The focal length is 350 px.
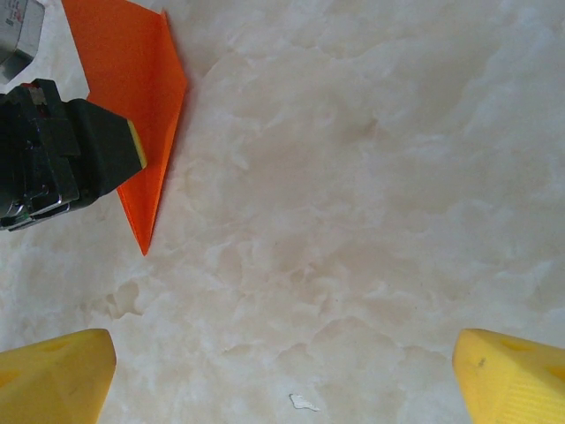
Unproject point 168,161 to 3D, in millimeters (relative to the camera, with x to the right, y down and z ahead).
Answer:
(-89, -42, 268)

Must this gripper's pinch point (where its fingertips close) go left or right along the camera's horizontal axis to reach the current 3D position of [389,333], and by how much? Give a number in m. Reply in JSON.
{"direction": "right", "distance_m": 0.052}

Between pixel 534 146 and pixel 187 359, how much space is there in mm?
229

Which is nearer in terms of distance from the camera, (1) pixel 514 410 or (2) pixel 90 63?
(1) pixel 514 410

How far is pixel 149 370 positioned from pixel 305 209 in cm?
16.2

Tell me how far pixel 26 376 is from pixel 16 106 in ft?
0.531

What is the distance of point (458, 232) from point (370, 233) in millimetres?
42

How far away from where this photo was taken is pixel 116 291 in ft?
0.902

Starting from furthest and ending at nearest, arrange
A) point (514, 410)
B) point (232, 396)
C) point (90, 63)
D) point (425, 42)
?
point (90, 63) > point (232, 396) > point (425, 42) > point (514, 410)

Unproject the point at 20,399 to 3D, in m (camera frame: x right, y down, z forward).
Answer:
(-0.047, 0.033, 0.062)

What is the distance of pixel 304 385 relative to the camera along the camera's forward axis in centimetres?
18.7

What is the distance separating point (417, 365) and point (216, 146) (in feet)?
0.600

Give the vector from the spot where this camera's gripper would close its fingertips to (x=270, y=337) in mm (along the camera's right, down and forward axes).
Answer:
(-8, 35, 108)

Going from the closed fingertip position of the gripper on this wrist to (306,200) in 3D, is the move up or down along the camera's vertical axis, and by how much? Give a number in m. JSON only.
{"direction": "up", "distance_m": 0.044}

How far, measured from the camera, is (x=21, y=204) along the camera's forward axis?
0.604ft

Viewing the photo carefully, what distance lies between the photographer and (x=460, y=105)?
17.0cm

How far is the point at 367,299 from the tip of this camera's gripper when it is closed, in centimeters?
9.5

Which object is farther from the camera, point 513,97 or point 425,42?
point 425,42

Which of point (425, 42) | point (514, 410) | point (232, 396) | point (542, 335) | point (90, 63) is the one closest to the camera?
point (514, 410)

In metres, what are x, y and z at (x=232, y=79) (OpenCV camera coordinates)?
(-0.036, -0.098, 0.249)

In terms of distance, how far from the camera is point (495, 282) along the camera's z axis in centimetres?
15.1

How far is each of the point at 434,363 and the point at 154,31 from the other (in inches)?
12.27

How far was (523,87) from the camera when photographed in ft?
0.517

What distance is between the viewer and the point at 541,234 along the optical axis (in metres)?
0.146

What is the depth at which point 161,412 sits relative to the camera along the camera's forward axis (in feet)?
0.764

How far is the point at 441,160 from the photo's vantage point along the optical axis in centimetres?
17.0

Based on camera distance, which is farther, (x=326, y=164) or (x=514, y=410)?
(x=326, y=164)
